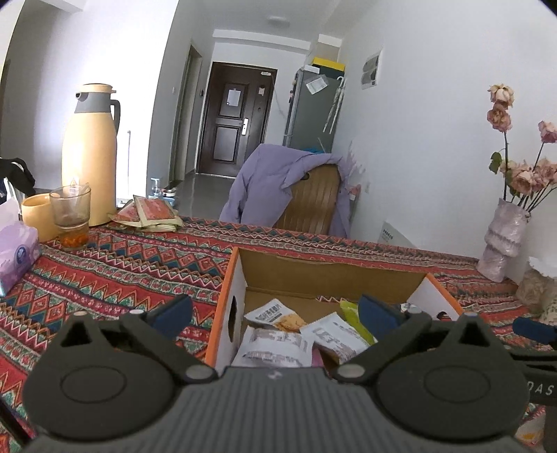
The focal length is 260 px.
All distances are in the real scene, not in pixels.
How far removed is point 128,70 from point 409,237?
9.457 feet

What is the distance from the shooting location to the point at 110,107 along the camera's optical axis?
440 millimetres

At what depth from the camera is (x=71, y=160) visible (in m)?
0.401

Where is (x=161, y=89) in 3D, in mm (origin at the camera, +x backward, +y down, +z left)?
(-2254, -1509, 1207)

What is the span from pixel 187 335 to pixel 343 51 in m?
3.669

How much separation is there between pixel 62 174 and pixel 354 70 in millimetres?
2828

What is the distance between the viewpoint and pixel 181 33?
2203mm

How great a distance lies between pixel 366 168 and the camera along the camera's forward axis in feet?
6.443

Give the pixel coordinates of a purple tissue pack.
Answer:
(15,251)

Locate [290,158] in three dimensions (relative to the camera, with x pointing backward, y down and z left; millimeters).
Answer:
(-1163, -337, -68)

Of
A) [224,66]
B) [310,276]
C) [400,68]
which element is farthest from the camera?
[224,66]

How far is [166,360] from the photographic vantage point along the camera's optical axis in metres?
0.061

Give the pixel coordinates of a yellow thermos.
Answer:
[91,153]

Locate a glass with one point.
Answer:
(71, 216)

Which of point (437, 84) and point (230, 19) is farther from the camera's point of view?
point (230, 19)

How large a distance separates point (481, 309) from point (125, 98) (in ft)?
9.912

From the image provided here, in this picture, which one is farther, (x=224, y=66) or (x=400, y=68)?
(x=224, y=66)

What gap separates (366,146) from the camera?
78.17 inches

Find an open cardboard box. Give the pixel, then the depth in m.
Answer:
[327,272], 0.382 m

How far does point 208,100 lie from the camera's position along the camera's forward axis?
4103 mm

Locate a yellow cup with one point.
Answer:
[36,216]

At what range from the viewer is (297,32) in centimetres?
312.5
